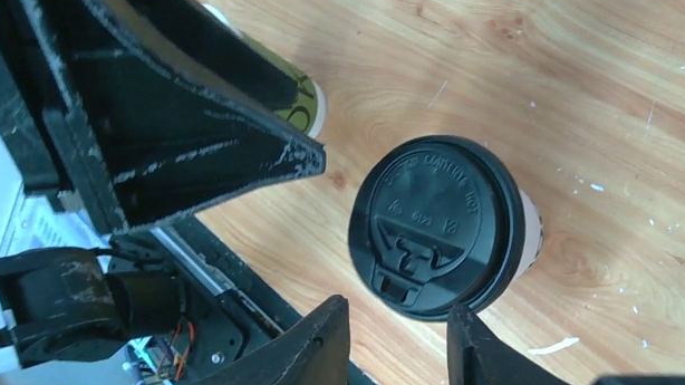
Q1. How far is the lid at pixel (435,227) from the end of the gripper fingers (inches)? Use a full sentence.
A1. The lid at pixel (435,227) is located 3.1 inches from the end effector's fingertips.

